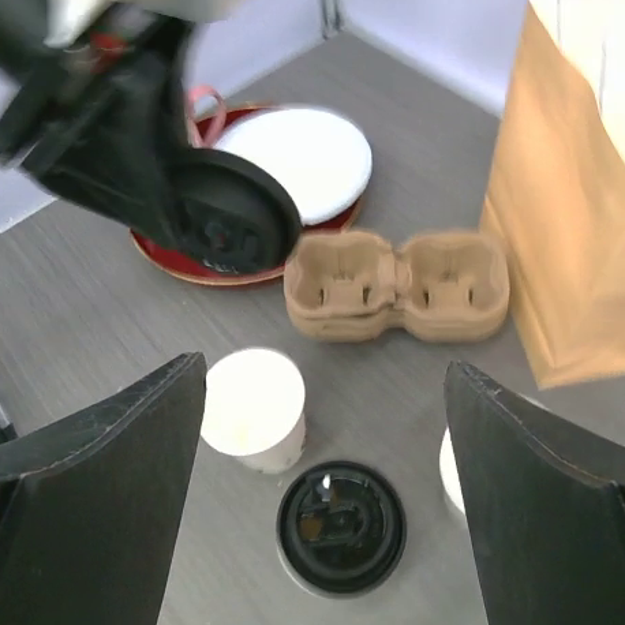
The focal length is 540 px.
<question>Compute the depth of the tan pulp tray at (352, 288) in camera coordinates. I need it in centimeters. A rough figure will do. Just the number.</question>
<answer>56</answer>
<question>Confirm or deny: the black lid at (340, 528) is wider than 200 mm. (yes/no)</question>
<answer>No.</answer>
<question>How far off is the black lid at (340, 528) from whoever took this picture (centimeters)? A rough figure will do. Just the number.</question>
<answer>35</answer>
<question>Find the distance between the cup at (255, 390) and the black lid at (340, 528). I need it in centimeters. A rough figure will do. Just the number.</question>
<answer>13</answer>
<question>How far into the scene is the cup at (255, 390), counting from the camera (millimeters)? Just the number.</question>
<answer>427</answer>
